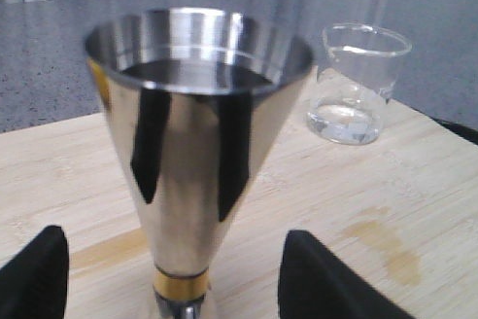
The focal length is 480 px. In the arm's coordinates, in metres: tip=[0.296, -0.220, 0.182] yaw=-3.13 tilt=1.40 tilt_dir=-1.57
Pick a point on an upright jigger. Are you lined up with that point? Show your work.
Upright jigger: at (192, 174)
Where the gripper would land if it went straight down: (174, 276)
Offset right in the picture ≈ -0.001 m
Offset up in the picture ≈ -0.015 m (measured parallel to the ground, though from here the point appears above the landing spot)
Picture right, in the arm's axes = (cos(yaw), sin(yaw)) = (cos(-3.13), sin(-3.13)) = (-1.000, -0.012)
Picture up, in the arm's axes = (-sin(yaw), cos(yaw)) = (0.012, -1.000)
Move = offset right × picture right + offset up × picture up = -0.001 × (-1.000, -0.012) + (-0.015) × (0.012, -1.000) = (0.001, 0.015) m
New position = tip + move = (0.296, -0.220) + (0.001, 0.015) = (0.297, -0.205) m
Length of the move = √(0.001² + 0.015²) = 0.015 m
Lined up (within 0.02 m)? 0.015 < 0.02, so yes
